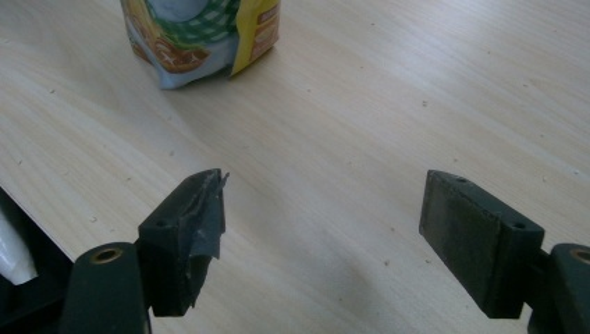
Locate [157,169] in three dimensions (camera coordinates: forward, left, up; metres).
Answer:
(0.149, 0.067, -0.001)

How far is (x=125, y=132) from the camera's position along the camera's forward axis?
0.517 ft

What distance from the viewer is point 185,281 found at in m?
0.068

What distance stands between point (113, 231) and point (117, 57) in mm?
110

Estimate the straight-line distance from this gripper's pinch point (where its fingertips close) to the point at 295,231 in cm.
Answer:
3.7

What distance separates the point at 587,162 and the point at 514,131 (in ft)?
0.141

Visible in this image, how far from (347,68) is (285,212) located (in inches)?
4.16

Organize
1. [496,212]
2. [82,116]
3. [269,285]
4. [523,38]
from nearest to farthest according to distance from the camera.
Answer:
1. [496,212]
2. [269,285]
3. [82,116]
4. [523,38]

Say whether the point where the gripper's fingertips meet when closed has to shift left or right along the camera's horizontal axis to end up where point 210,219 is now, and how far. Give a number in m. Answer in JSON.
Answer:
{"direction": "left", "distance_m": 0.032}

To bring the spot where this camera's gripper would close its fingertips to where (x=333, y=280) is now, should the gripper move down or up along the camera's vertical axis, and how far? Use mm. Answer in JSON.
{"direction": "down", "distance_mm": 43}

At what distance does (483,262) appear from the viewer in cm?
7.1

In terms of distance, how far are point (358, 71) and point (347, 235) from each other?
10.9cm

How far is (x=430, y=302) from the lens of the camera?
13.0 centimetres

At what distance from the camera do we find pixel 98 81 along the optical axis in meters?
0.172

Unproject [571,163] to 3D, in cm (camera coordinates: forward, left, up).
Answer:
(17.4, -16.0, 0.2)

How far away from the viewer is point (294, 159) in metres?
0.159

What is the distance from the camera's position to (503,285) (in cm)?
6.7

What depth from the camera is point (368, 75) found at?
0.635ft

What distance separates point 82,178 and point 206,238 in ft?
0.328

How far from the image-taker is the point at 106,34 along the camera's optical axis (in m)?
0.191

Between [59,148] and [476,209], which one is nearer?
[476,209]

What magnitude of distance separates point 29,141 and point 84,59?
60mm

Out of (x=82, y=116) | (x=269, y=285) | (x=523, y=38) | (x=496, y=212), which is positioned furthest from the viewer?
(x=523, y=38)

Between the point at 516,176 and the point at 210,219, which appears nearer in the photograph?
the point at 210,219

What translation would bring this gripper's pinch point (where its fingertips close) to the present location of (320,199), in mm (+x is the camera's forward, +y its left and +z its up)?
(37, -4, -10)

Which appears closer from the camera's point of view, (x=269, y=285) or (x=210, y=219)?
(x=210, y=219)

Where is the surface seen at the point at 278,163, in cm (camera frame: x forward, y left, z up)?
(15.7, 0.8, 0.2)
